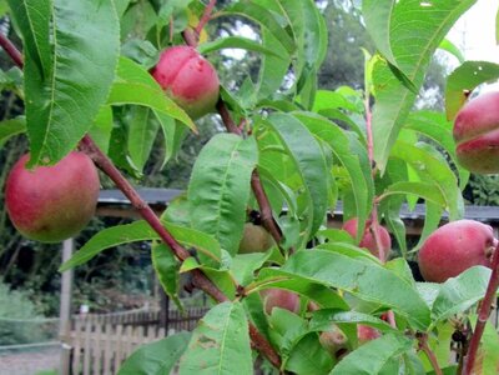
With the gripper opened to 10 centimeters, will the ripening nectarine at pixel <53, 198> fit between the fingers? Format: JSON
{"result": true}

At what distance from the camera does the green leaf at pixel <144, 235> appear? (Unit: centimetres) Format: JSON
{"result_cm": 69.9}

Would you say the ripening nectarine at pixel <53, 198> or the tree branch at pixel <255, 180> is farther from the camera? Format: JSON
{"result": "tree branch"}

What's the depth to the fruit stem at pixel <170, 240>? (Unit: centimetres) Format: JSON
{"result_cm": 67.8}

